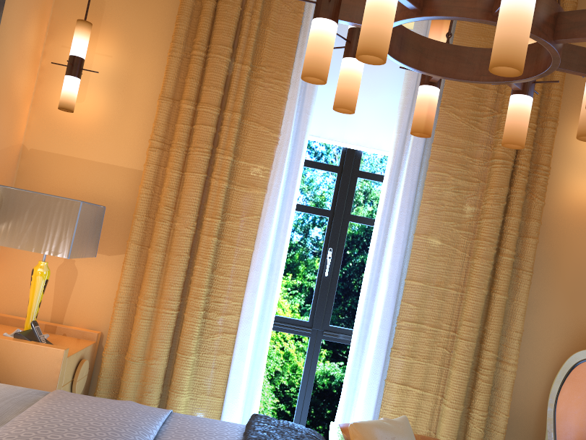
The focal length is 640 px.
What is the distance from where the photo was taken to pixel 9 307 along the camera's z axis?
3.92 m

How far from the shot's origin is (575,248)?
159 inches

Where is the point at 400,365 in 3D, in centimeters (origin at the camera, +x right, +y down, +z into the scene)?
(65, 88, 383)

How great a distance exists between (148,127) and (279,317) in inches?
57.8

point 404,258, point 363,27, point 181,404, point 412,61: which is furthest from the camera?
point 404,258

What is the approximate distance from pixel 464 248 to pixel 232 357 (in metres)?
1.55

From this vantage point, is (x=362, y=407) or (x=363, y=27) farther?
(x=362, y=407)

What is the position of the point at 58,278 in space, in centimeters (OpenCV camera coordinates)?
(-142, 36, 393)

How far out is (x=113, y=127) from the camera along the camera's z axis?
398 centimetres

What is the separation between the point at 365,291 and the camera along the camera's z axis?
12.8ft

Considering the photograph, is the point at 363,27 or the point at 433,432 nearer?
the point at 363,27

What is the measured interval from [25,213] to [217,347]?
1307 mm

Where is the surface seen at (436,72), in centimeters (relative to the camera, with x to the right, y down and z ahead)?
(54, -56, 242)

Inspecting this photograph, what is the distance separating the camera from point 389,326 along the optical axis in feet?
12.5

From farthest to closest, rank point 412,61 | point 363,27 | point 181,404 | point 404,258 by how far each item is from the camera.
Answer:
1. point 404,258
2. point 181,404
3. point 412,61
4. point 363,27

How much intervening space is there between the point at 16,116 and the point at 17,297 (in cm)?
107

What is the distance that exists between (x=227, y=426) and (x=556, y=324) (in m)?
2.27

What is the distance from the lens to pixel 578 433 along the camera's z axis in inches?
146

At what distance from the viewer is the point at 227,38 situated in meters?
3.81

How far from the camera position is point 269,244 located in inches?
151

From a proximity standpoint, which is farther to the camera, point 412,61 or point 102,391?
point 102,391

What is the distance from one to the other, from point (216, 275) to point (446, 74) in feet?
6.39

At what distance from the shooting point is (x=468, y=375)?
377 centimetres
